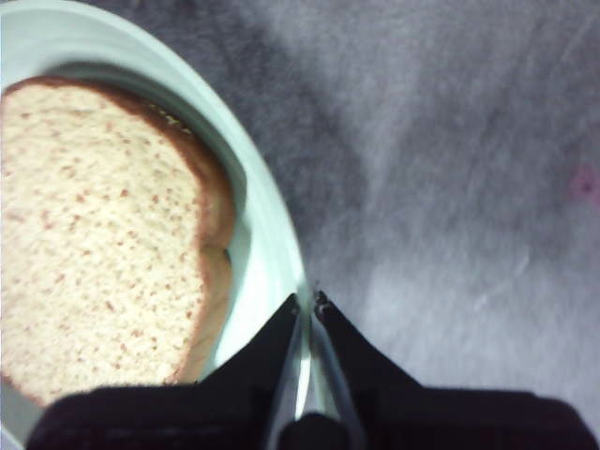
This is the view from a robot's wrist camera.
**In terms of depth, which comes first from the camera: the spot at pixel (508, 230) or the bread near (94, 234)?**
The spot at pixel (508, 230)

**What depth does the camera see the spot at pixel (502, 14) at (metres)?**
About 0.112 metres

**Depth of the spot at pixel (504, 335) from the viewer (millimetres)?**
About 134 millimetres

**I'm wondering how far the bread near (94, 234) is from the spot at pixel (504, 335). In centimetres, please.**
About 14.5 centimetres

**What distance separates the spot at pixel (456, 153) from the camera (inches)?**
About 4.9 inches

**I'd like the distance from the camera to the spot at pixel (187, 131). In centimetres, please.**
About 14.4 centimetres

